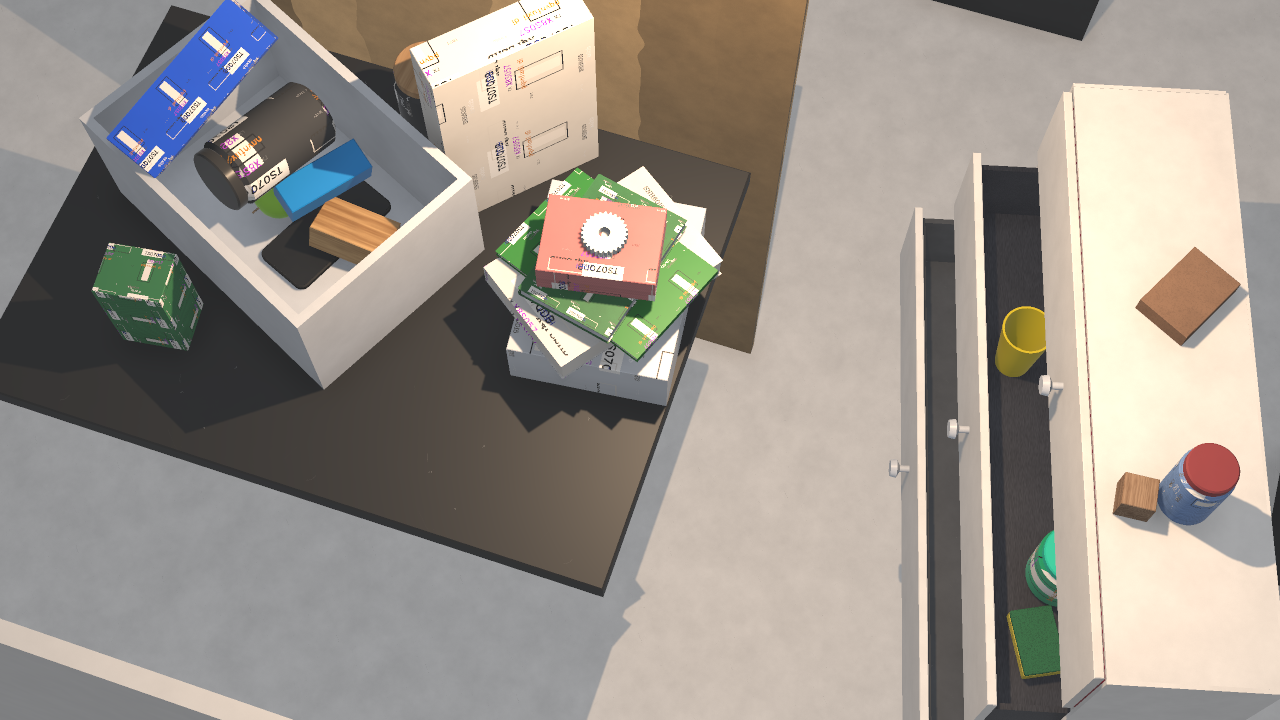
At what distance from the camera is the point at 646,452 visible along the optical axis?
1.911m

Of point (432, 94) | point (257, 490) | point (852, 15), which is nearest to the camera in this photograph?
point (432, 94)

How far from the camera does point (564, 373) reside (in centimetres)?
186.1

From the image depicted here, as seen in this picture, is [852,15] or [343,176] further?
[852,15]

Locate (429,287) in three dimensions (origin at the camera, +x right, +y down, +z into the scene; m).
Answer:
(-0.251, -0.086, 1.972)

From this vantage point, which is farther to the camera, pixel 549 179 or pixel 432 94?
pixel 549 179

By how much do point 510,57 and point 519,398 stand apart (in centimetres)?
40.1

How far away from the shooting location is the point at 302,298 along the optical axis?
6.517ft

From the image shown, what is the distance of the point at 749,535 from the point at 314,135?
3.923 ft

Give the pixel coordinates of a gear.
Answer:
(608, 242)

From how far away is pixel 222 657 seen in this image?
2.719 m

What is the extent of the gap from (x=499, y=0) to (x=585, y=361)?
0.601 m

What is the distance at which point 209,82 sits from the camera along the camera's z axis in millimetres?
1849

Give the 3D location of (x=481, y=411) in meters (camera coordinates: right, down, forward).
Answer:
(-0.185, 0.060, 1.931)

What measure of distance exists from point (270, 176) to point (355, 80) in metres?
0.149

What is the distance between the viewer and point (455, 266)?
1.987 meters

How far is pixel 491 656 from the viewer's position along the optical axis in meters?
2.721

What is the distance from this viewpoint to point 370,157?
2.066 m
